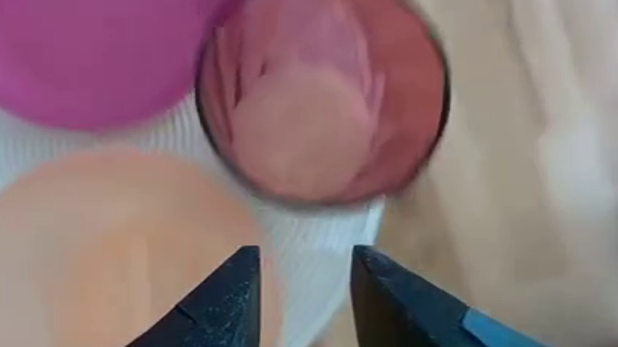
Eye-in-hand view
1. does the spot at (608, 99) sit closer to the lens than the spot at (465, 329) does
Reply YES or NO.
NO
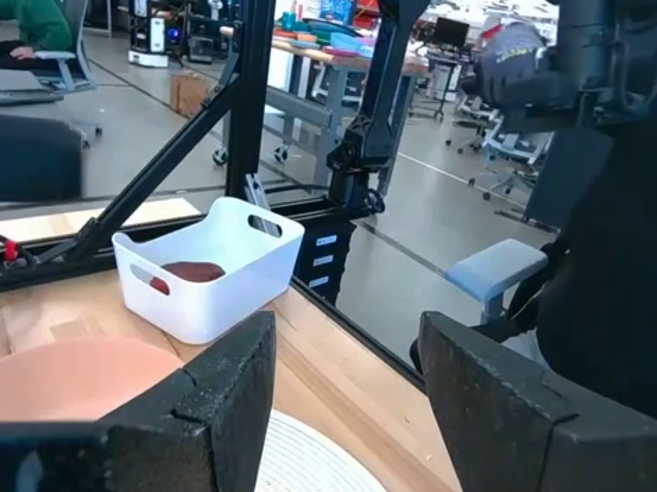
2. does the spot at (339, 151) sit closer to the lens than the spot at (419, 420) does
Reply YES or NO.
NO
